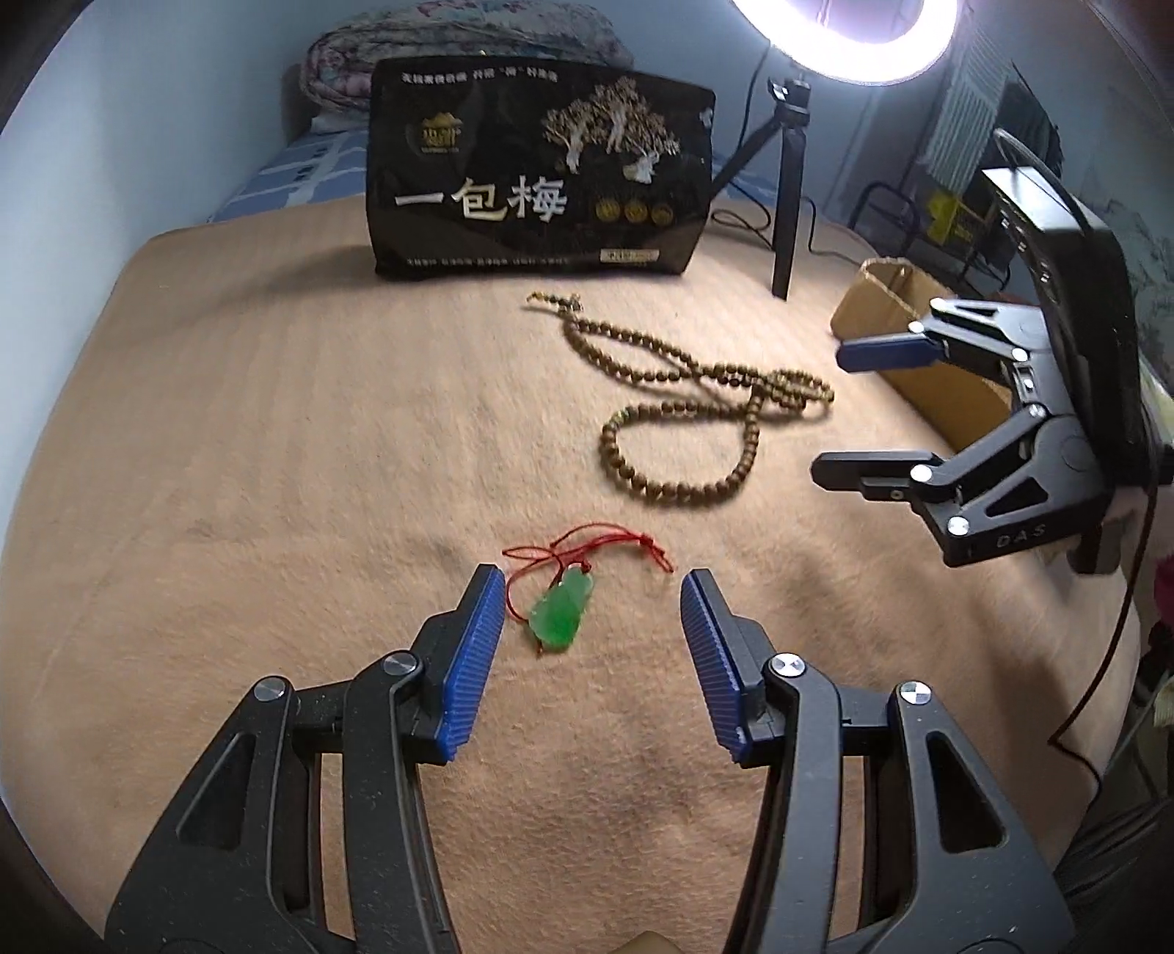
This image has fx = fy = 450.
depth of the green pendant at (563,610) ... 14.8 centimetres
the green pendant at (563,610) width (real) ... 1.6 centimetres
measured distance the tan blanket at (221,478) to the green pendant at (563,610) ... 15.7 centimetres
